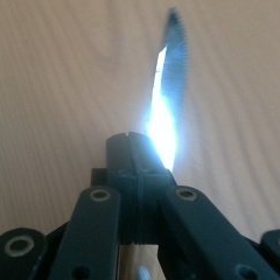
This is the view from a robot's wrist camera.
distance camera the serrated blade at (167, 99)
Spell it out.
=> Fourteen centimetres.
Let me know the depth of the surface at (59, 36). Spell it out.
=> Fourteen centimetres.
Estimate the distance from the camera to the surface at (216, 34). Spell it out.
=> Fifteen centimetres.
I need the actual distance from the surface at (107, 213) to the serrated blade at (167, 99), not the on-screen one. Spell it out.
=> Nine centimetres.
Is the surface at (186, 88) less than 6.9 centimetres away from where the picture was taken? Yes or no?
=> No.
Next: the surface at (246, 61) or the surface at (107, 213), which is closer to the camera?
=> The surface at (107, 213).
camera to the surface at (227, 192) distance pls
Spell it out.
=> Fourteen centimetres.
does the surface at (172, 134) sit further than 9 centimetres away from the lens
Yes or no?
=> Yes.
